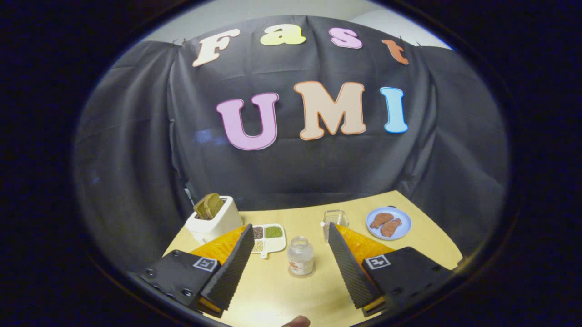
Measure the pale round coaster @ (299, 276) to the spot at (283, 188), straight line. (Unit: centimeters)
It's about 49.9 centimeters.
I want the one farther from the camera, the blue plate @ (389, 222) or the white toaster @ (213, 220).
The blue plate is farther.
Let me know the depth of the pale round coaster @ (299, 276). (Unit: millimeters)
Roughly 319 millimeters from the viewpoint.
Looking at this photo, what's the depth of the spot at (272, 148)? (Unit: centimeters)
Maybe 66.9 centimeters.
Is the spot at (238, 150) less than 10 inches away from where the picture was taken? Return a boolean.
False
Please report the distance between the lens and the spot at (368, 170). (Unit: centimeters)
Depth: 73.9 centimeters.
